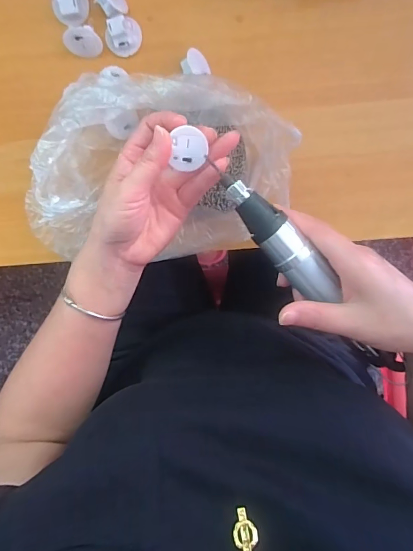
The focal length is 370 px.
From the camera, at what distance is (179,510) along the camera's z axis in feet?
0.701

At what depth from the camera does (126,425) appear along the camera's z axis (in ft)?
0.769

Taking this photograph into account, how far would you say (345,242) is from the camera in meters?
0.265

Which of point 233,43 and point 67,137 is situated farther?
point 233,43

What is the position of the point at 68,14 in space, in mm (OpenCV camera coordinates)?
(-123, -232, 333)

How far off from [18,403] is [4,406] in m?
0.021

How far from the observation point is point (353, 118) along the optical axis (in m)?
0.356

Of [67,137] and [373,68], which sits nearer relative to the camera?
[67,137]

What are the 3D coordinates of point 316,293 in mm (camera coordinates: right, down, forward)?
(79, 13, 270)

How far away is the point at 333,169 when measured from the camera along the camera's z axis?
364mm

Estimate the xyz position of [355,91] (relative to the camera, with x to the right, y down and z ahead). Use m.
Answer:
(0.139, -0.172, 0.351)

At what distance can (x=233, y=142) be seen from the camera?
28.6cm

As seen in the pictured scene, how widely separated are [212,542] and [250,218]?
205 mm

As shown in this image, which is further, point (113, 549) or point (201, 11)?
point (201, 11)

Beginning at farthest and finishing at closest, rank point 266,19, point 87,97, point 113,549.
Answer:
point 266,19 → point 87,97 → point 113,549

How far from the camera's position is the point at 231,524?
0.692ft

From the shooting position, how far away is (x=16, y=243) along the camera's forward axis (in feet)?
1.310

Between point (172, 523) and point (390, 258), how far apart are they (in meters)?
0.874

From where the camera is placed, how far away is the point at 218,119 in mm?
326

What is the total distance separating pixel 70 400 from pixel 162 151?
227 millimetres

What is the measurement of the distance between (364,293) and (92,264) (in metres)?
0.208

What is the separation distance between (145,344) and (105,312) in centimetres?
12.8

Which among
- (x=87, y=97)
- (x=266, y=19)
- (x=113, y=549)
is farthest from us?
(x=266, y=19)
